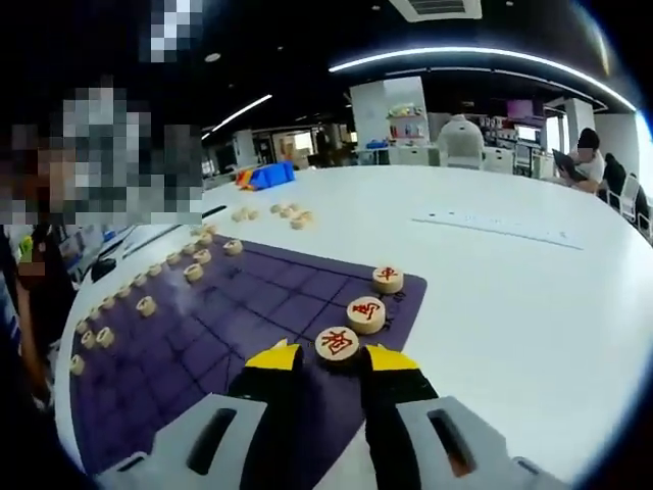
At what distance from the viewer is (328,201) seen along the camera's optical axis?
452 mm

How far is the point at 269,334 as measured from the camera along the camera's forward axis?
147 millimetres

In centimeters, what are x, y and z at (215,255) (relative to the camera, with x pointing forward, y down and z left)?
(29.1, 1.4, 17.4)

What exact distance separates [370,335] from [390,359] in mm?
46

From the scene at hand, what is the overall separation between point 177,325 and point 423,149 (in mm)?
3028

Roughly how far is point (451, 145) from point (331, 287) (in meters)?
2.522

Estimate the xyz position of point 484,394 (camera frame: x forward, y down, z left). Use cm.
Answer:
(7.5, 8.2, -8.5)

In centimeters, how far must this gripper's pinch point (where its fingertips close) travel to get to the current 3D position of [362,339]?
1.3

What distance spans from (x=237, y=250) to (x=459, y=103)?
5780 millimetres

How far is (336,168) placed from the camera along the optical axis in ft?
3.167

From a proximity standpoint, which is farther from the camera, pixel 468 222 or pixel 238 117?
pixel 238 117

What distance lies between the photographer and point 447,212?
306 mm

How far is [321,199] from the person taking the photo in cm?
48.0

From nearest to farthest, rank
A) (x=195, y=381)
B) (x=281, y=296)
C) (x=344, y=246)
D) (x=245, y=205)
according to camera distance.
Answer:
(x=195, y=381), (x=281, y=296), (x=344, y=246), (x=245, y=205)

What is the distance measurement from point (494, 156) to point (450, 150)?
0.613 m

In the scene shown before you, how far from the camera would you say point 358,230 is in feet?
0.963

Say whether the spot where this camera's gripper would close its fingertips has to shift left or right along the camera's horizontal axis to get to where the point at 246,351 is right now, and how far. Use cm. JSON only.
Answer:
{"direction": "left", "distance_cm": 7.3}

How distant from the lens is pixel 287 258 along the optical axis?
250mm

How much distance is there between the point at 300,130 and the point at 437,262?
573.9 cm

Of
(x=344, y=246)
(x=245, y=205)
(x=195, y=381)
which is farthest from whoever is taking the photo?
(x=245, y=205)

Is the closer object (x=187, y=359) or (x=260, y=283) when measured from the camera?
(x=187, y=359)

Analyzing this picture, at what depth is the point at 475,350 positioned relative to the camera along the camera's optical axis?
0.103 meters

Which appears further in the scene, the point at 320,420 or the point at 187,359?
the point at 187,359

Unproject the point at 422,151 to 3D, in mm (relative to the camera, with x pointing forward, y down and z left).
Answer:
(2487, -1267, -1223)

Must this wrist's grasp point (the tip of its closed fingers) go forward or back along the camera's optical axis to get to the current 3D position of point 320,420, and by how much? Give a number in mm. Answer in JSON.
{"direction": "back", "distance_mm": 42}

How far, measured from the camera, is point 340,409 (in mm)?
90

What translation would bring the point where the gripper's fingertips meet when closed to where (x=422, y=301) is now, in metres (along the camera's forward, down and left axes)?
(0.026, -0.012, -0.061)
